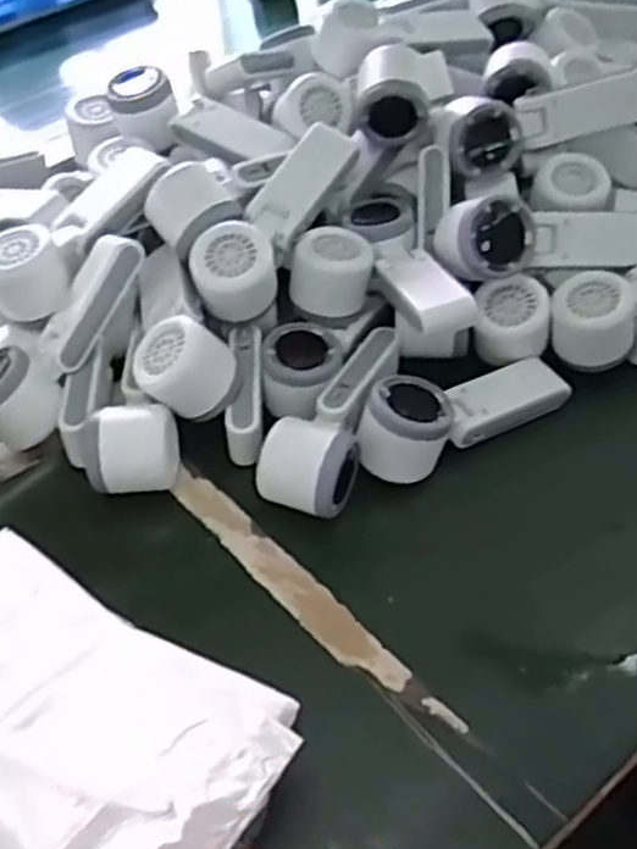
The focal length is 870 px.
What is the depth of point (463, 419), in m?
0.59
